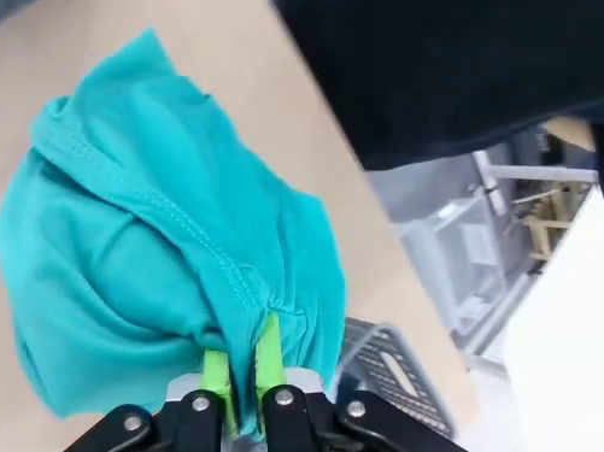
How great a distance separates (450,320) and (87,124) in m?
1.799

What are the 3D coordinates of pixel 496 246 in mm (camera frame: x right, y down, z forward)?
(887, 91, 1877)

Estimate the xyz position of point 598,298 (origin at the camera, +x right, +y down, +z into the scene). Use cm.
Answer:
(76.9, 18.5, 94.9)

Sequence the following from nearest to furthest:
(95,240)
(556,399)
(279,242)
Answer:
1. (95,240)
2. (279,242)
3. (556,399)

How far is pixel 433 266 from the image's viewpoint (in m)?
1.682

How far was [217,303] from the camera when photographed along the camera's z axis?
126 mm

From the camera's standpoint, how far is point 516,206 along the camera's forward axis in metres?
2.139

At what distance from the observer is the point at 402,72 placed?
46.0 cm

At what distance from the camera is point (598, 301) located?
0.951 meters

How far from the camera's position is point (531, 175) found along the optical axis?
172.0 centimetres

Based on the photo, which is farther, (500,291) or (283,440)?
(500,291)

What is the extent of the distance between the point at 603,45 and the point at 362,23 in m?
0.267

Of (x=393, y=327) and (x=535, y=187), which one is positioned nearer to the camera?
(x=393, y=327)

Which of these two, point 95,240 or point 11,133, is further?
point 11,133

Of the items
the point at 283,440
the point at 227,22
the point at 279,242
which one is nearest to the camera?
the point at 283,440

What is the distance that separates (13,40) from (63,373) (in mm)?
364

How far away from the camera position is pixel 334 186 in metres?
0.501

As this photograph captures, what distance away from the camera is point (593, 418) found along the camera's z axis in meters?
1.253

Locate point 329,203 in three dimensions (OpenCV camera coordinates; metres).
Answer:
(0.031, -0.026, 0.499)

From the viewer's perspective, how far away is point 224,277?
0.131 metres

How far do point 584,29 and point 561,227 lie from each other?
2.150m

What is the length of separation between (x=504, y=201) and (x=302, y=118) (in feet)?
6.234

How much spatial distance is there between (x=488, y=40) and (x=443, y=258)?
144.9cm
